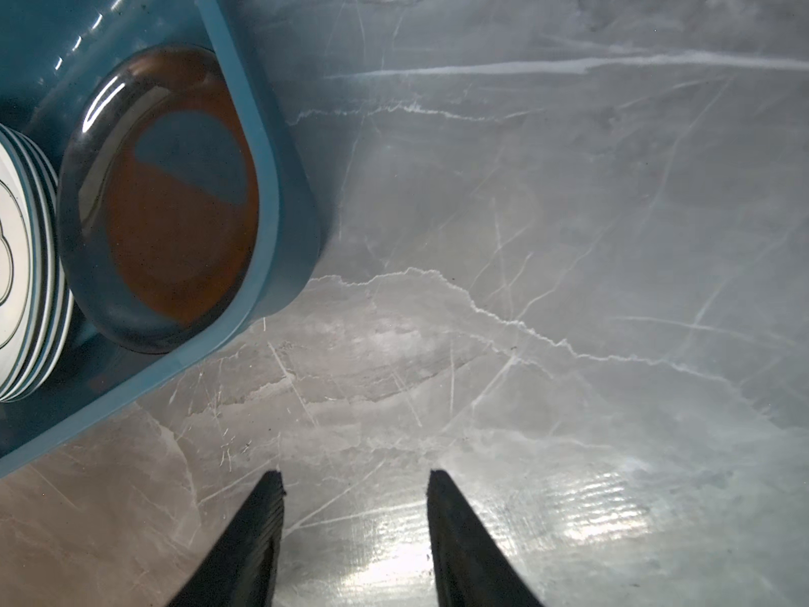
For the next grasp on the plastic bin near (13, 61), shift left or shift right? left
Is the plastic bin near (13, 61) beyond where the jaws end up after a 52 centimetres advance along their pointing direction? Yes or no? no
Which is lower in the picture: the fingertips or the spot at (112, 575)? the spot at (112, 575)
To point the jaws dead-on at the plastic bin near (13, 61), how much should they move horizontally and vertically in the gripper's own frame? 22.6 centimetres left, then 11.5 centimetres up
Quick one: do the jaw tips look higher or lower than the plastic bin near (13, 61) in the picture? lower
